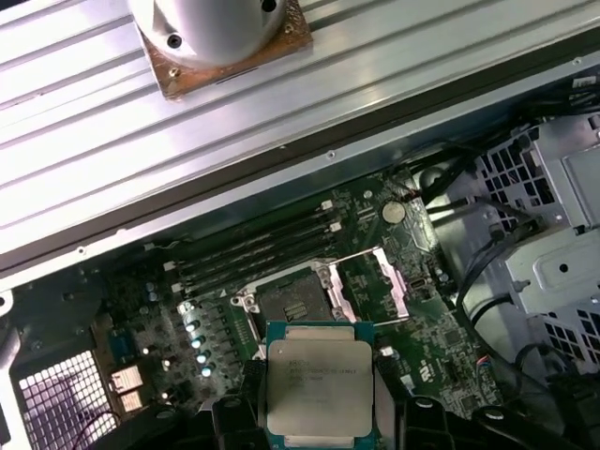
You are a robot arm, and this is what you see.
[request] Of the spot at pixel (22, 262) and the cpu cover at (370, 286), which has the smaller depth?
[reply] spot at pixel (22, 262)
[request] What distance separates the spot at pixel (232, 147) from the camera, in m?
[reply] 0.368
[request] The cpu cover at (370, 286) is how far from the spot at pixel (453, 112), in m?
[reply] 0.182
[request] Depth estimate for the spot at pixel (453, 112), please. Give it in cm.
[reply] 19.1
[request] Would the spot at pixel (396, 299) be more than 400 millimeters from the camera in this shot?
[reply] no
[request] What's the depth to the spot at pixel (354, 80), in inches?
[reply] 14.5
